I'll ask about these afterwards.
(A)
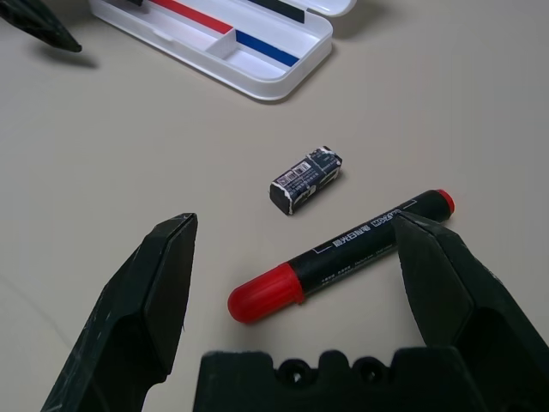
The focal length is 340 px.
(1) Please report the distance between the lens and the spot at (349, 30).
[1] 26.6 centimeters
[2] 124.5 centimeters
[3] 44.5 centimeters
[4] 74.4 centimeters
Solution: 1
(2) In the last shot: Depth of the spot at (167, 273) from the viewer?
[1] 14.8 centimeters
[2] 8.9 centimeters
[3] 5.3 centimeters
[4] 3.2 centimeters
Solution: 2
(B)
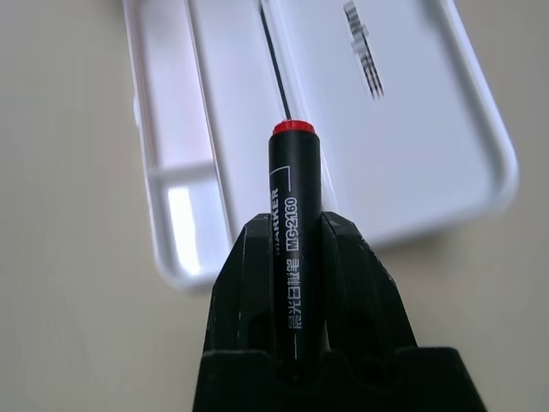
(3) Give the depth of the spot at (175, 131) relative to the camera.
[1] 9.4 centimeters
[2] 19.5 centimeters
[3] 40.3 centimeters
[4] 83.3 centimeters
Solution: 2
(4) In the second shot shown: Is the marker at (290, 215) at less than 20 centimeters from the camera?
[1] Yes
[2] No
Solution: 1
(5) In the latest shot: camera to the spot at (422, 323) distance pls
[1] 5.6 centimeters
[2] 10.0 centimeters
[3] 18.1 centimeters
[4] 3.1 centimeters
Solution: 3
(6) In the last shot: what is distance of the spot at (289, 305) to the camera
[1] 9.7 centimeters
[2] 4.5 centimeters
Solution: 1
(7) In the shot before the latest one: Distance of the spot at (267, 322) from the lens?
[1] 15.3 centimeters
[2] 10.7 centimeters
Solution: 1
